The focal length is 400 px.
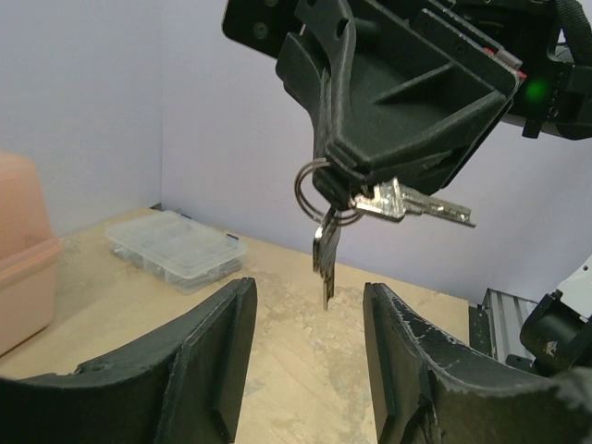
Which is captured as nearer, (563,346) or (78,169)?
(563,346)

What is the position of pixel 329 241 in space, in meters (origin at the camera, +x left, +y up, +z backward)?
(-0.010, -0.006, -0.114)

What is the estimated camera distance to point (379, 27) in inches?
6.30

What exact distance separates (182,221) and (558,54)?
647 mm

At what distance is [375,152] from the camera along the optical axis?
0.102 m

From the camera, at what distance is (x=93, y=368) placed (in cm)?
7.3

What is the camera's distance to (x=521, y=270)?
0.677m

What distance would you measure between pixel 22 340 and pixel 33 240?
0.402 feet

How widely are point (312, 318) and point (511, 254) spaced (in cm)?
37.8

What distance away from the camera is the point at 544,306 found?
401mm

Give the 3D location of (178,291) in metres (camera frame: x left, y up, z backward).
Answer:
(0.174, -0.105, -0.613)

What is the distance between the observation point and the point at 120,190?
83.3 centimetres

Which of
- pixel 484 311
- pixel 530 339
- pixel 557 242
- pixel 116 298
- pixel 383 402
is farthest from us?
pixel 484 311

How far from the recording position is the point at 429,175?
145 millimetres

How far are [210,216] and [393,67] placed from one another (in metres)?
0.792

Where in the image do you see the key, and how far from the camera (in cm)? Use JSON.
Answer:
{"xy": [413, 201], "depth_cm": 10.7}

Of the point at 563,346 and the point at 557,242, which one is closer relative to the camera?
the point at 563,346

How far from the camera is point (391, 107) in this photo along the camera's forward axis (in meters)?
0.127
